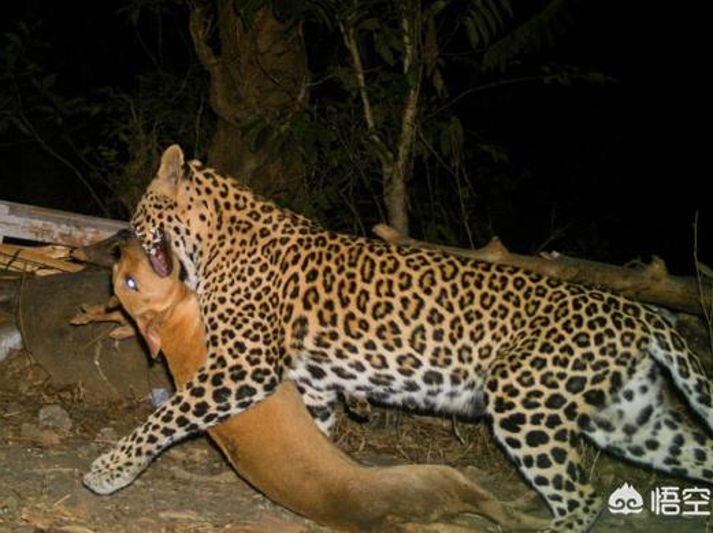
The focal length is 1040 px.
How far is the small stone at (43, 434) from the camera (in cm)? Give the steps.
Opposite edges: (20, 430), (60, 442)
Physical size ~ 26.9 cm
Size in the image = sqrt((60 - 20)**2 + (442 - 430)**2) = 42 px
Distance from the camera = focal length * physical size / size in the image = 1040 * 26.9 / 42 = 666.1 cm
